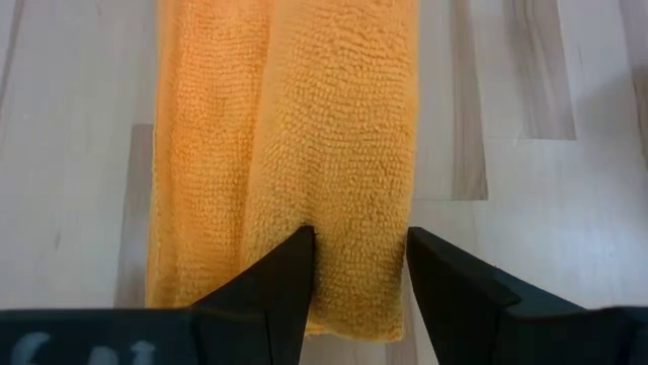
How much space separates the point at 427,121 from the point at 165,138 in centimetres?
10.1

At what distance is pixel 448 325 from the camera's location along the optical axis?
7.7 cm

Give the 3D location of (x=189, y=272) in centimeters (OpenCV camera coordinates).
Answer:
(-4.5, 2.8, 10.7)

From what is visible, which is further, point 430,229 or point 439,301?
point 430,229

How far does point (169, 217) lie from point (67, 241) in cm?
4.8

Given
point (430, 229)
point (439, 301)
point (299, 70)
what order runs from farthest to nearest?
1. point (430, 229)
2. point (299, 70)
3. point (439, 301)

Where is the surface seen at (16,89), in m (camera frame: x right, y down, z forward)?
(-0.123, -0.038, 0.128)

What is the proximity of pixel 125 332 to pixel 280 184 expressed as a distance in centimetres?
7.0

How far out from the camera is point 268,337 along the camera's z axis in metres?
0.058

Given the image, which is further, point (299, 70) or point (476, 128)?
point (476, 128)

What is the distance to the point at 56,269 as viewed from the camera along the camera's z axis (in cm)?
12.2

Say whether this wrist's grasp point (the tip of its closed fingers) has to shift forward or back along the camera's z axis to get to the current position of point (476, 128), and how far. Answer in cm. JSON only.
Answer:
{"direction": "forward", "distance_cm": 2.7}

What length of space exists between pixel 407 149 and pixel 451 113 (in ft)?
0.158

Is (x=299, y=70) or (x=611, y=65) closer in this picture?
(x=299, y=70)

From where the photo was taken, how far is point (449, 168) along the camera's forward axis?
5.25 inches

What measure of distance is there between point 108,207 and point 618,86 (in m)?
0.223

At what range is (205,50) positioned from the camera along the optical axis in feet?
0.388

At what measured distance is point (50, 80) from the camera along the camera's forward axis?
0.130m

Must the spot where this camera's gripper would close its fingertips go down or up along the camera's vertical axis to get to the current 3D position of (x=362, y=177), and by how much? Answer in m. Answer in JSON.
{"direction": "up", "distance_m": 0.022}

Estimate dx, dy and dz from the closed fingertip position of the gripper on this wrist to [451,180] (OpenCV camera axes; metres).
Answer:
(0.040, -0.021, 0.023)

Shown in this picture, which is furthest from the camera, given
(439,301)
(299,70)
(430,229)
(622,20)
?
(622,20)

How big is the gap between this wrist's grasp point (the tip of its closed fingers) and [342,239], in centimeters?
1.1

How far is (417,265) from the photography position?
0.093 meters

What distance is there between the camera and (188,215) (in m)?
0.110

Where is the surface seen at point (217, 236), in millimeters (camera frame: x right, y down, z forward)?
(-36, 17, 108)

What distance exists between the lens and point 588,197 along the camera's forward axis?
5.42 inches
